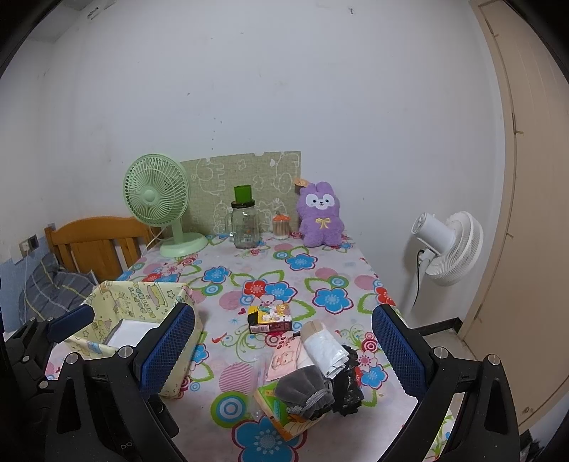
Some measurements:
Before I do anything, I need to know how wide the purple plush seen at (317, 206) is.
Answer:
0.122 m
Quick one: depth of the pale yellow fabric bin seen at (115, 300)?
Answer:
0.322 m
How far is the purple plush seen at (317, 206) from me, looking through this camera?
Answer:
0.652 m
